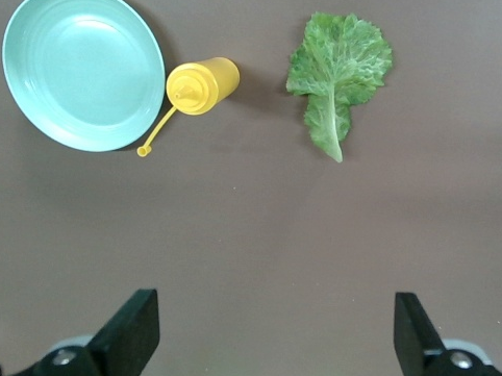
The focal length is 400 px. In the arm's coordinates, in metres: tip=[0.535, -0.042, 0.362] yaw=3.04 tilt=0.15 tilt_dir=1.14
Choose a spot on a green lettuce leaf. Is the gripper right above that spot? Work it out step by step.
Green lettuce leaf: pixel (340, 65)
Where the gripper would land: (308, 131)
Error right in the picture ≈ 0.038 m
Error up in the picture ≈ 0.080 m
Picture right, in the arm's axes = (cos(yaw), sin(yaw)) = (cos(3.04), sin(3.04)) = (-0.995, 0.101)
Picture up, in the arm's axes = (-sin(yaw), cos(yaw)) = (-0.101, -0.995)
Move = error right · picture right + error up · picture up = 0.038 · (-0.995, 0.101) + 0.080 · (-0.101, -0.995) = (-0.046, -0.076) m
Target = tip + move = (0.535, -0.042) + (-0.046, -0.076) = (0.489, -0.118) m
Distance to move = √((-0.046)² + (-0.076)²) = 0.089 m
Lined up (within 0.02 m)? 0.089 ≥ 0.02, so no
